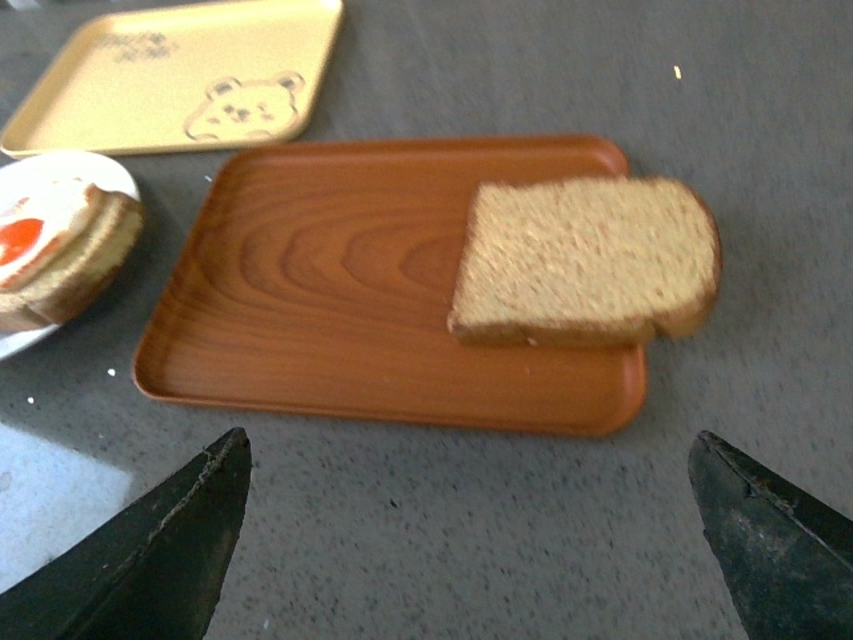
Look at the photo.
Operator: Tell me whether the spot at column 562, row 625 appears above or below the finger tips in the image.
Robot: below
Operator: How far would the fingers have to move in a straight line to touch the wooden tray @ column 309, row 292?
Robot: approximately 27.2 centimeters
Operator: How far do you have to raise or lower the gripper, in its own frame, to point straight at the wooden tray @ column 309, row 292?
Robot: 8.8 centimeters down
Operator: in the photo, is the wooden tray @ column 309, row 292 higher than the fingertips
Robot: yes
